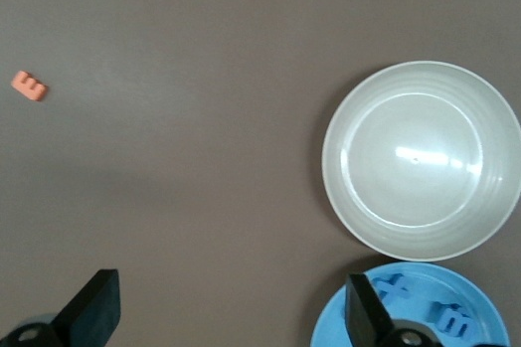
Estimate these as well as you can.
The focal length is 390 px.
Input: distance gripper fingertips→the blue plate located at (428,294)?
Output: Approx. 31.4cm.
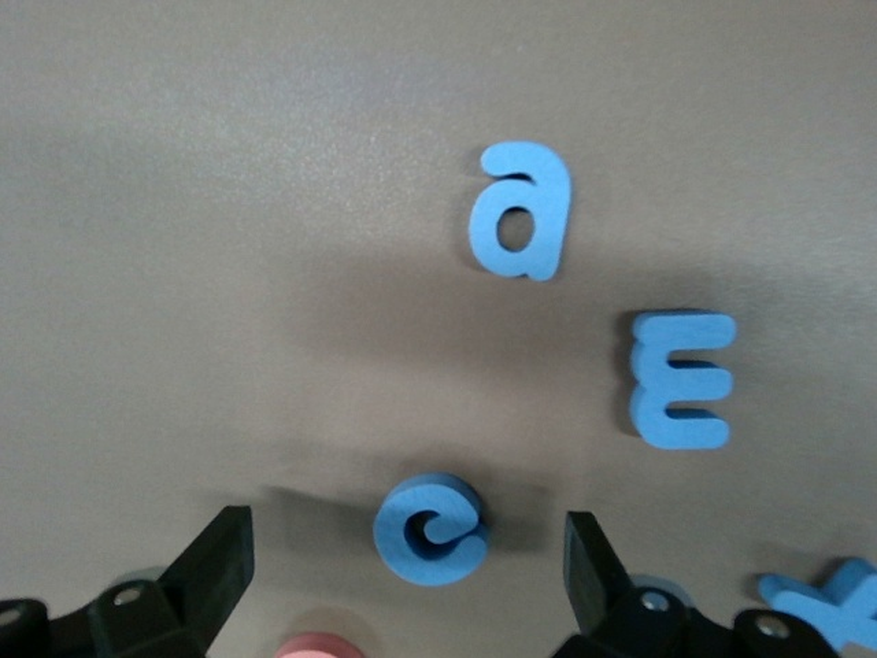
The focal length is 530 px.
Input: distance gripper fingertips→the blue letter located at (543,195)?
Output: Approx. 10.8cm.
